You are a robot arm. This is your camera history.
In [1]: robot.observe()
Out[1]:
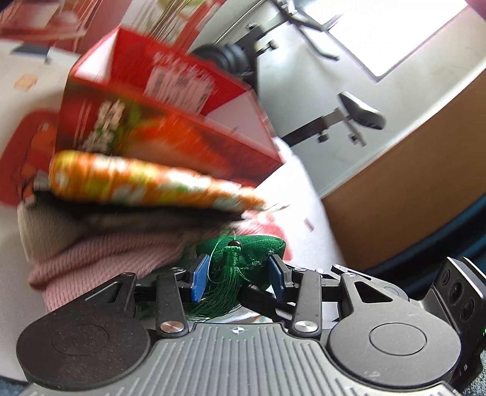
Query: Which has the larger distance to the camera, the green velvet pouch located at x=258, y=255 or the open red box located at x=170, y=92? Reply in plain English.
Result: The open red box is more distant.
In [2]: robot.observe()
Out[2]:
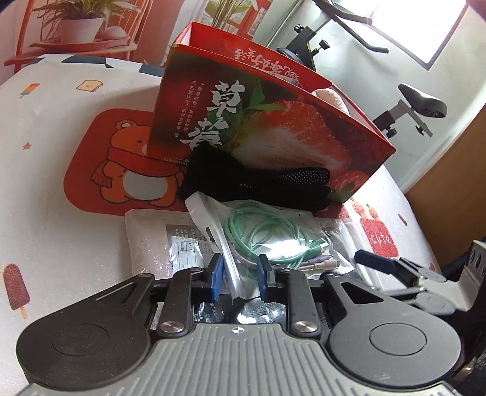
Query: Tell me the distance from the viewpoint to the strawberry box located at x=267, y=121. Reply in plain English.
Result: Close to 8.6 inches.
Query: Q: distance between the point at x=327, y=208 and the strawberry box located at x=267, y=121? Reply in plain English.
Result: About 6.7 inches apart.
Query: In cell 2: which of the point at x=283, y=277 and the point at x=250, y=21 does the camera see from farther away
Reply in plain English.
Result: The more distant is the point at x=250, y=21.
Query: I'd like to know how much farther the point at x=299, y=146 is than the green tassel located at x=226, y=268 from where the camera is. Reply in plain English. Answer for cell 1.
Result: Around 44.0 inches, I think.
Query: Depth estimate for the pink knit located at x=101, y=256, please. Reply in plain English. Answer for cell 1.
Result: Estimated at 5.7 inches.
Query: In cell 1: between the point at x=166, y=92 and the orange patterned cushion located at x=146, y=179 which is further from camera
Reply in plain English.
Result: That would be the point at x=166, y=92.
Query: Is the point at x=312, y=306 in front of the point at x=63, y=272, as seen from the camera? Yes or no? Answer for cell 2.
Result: Yes.
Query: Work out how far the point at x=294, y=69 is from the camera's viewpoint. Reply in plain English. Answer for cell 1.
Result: Roughly 45.1 inches.
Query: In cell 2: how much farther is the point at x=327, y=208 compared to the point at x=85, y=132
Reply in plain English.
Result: Just about 4.0 inches.
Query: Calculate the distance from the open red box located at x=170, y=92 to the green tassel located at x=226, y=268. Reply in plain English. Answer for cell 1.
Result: Around 15.6 inches.
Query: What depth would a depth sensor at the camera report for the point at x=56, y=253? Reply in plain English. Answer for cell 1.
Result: It's about 5.0 inches away.
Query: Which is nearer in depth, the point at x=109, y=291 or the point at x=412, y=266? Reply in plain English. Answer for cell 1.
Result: The point at x=109, y=291 is closest.
